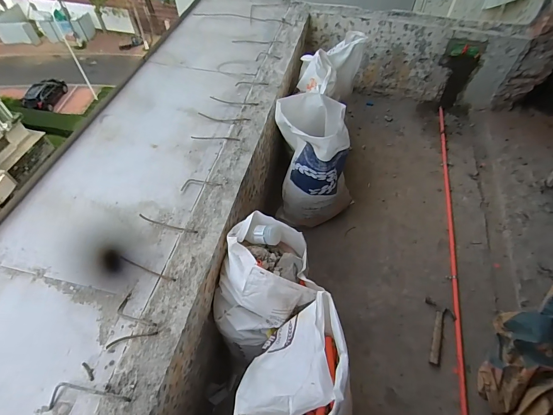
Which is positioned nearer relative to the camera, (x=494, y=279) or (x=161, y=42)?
(x=494, y=279)

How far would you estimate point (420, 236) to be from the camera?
5.184 feet

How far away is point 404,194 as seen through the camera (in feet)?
5.66

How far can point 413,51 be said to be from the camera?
1.84 metres

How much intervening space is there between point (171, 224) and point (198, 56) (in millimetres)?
1019

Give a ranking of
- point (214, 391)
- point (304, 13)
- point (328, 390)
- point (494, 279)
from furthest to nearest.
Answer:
1. point (304, 13)
2. point (494, 279)
3. point (214, 391)
4. point (328, 390)

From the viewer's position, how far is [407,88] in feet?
6.66

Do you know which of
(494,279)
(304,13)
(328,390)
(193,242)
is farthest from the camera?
(304,13)

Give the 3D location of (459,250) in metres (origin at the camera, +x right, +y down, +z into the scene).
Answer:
(0.896, 0.208, 1.531)

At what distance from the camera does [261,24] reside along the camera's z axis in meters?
1.77

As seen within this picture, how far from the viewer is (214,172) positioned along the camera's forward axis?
114.8cm

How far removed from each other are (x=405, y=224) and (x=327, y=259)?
1.492 feet

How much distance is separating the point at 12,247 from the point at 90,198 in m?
0.26

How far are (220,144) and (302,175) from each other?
0.34 meters

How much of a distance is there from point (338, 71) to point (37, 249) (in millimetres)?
1361

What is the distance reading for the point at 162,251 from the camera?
37.72 inches

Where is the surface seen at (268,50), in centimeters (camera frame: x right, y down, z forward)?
(-4.3, -81.1, 162.0)

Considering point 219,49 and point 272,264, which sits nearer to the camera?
point 272,264

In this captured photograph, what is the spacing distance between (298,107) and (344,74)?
370mm

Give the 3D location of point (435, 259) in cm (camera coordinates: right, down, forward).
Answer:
(77.6, 25.2, 152.5)

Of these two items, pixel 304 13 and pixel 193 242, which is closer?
pixel 193 242

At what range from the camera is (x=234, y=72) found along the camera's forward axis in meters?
1.52

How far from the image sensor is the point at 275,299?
0.89 metres
